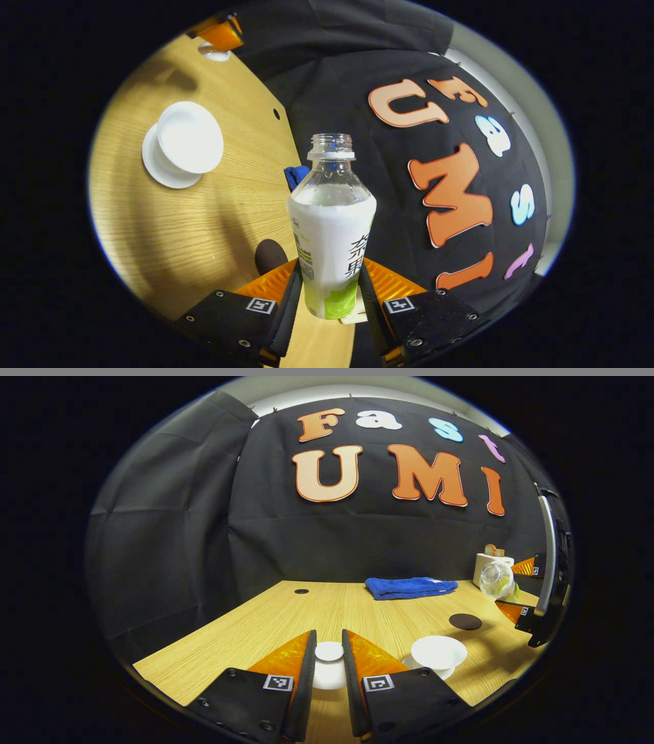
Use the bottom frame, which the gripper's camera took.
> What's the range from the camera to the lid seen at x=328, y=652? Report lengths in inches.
4.2 in
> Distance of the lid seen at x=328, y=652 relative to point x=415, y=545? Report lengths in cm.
66.9 cm
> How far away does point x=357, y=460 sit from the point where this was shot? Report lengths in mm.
580 mm
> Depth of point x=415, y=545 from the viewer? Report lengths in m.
0.632 m
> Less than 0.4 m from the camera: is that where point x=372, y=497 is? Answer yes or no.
no
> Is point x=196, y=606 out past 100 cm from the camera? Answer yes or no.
no
